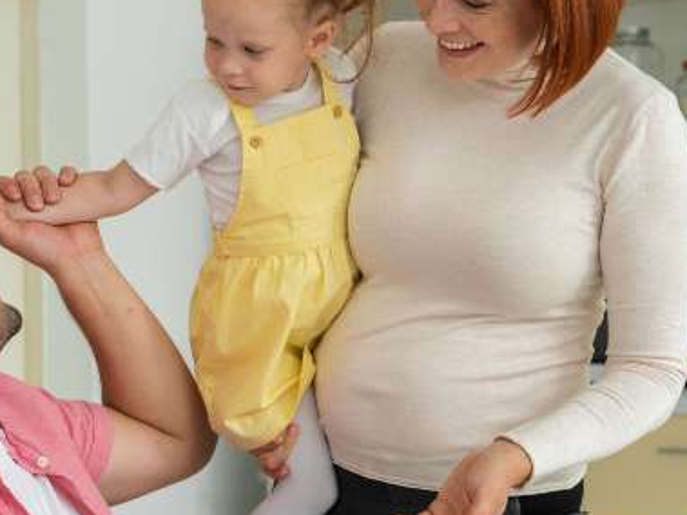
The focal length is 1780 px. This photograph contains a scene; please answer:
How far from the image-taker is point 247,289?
1943 millimetres

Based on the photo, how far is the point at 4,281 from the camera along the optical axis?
12.9 ft

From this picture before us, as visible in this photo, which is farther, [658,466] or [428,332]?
[658,466]

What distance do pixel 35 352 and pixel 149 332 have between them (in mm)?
2155

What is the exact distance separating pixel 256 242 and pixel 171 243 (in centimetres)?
224

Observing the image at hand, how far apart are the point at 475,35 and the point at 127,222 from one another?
7.81 feet

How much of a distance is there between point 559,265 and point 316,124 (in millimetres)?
320

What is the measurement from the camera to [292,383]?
6.46ft

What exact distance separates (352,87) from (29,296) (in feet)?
7.05

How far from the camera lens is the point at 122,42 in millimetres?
4021

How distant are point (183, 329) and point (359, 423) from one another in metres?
2.36

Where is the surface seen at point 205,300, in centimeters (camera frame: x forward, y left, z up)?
(201, 16, -5)

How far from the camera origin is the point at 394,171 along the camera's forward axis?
184 centimetres

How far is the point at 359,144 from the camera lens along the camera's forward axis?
76.6 inches

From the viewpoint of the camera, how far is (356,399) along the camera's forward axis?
1.87m

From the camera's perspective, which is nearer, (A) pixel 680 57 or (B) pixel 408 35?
(B) pixel 408 35

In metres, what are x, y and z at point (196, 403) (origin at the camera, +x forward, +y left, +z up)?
(1.96, 0.16, -0.16)

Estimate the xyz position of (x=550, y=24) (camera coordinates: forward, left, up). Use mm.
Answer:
(1701, -195, 219)

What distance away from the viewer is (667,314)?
1.72 metres

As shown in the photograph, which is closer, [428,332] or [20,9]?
[428,332]

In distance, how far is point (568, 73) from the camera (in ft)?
5.62
